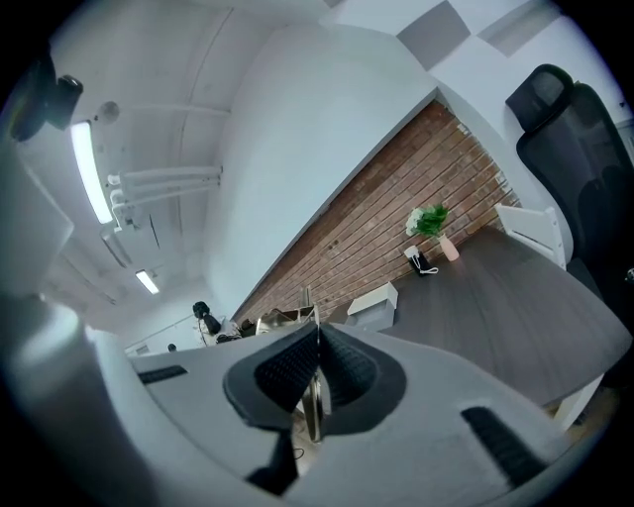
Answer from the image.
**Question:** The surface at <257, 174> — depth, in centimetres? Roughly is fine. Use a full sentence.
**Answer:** Looking through the camera, the surface at <257, 174> is about 117 centimetres away.

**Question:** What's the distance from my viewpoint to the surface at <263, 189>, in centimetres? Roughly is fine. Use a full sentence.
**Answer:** The surface at <263, 189> sits 118 centimetres from the camera.

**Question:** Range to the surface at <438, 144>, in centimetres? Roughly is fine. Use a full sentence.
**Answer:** The depth of the surface at <438, 144> is 54 centimetres.

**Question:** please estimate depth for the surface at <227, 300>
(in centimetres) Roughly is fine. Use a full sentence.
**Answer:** Looking through the camera, the surface at <227, 300> is about 302 centimetres away.

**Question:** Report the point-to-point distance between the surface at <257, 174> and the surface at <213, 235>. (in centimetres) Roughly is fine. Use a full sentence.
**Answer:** The vector from the surface at <257, 174> to the surface at <213, 235> has a length of 174 centimetres.

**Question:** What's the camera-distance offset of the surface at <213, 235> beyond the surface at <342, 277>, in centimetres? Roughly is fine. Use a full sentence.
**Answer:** Seen from the camera, the surface at <213, 235> lies further off than the surface at <342, 277> by about 113 centimetres.

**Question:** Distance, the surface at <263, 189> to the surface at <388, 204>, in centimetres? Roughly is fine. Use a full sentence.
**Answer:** The straight-line distance between the surface at <263, 189> and the surface at <388, 204> is 99 centimetres.

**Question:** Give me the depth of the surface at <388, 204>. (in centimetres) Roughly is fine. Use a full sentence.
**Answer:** From the viewpoint of this photo, the surface at <388, 204> is 80 centimetres away.

